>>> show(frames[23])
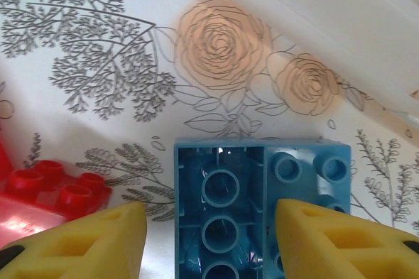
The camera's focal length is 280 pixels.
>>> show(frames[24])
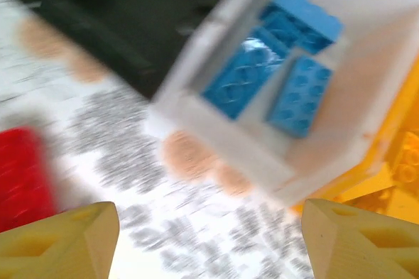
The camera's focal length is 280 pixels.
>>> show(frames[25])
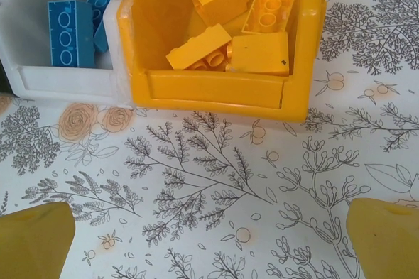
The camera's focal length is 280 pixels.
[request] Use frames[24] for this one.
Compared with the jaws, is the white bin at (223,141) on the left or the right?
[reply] right
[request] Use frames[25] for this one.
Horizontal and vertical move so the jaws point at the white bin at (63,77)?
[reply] 11 centimetres to the left, then 0 centimetres up
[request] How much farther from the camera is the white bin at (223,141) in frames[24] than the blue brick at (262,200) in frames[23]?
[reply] 9 centimetres
